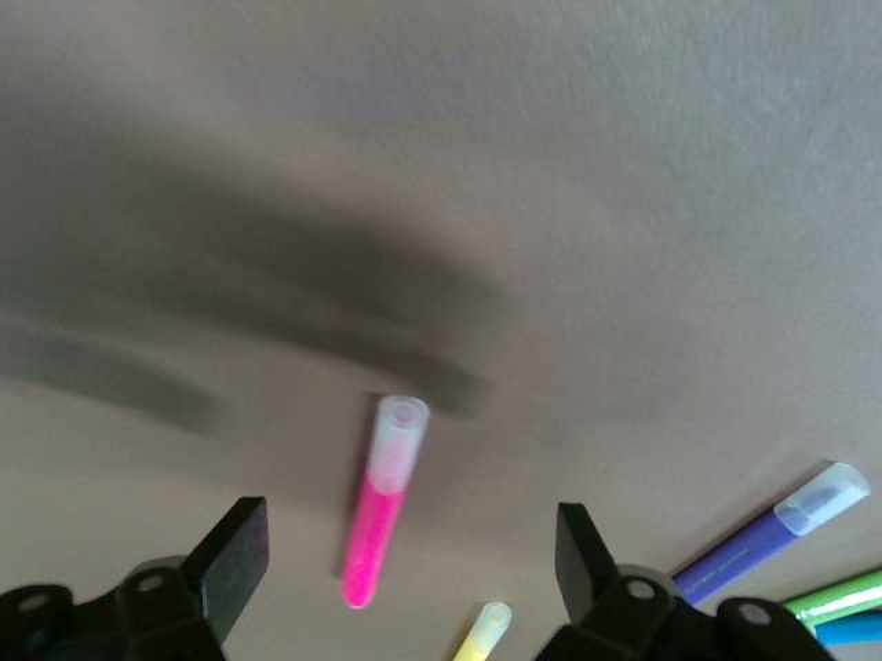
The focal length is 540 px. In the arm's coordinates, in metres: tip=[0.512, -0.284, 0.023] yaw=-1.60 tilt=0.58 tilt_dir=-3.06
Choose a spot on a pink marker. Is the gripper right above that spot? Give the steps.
Pink marker: pixel (403, 416)
Spot straight below the gripper: (409, 478)
Offset right in the image ≈ -0.001 m
Offset up in the image ≈ 0.027 m
Image right, in the arm's axes = (cos(yaw), sin(yaw)) = (cos(-1.60), sin(-1.60)) = (-0.029, -1.000)
Image up, in the arm's axes = (-sin(yaw), cos(yaw)) = (1.000, -0.029)
Move = offset right × image right + offset up × image up = -0.001 × (-0.029, -1.000) + 0.027 × (1.000, -0.029) = (0.027, 0.000) m
Goal = tip + move = (0.512, -0.284) + (0.027, 0.000) = (0.539, -0.284) m
Distance to move = √(0.027² + 0.000²) = 0.027 m
Lined up (within 0.02 m)? 0.027 ≥ 0.02, so no
